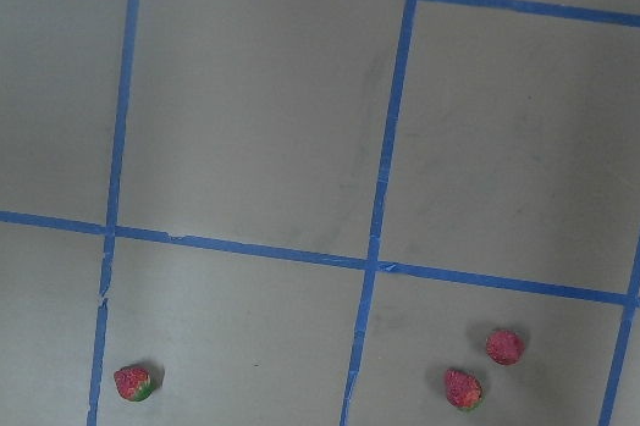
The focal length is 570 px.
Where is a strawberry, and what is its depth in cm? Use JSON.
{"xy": [463, 387], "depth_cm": 50.2}
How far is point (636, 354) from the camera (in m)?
0.514
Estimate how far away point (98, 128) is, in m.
0.514
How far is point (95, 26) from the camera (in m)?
0.503
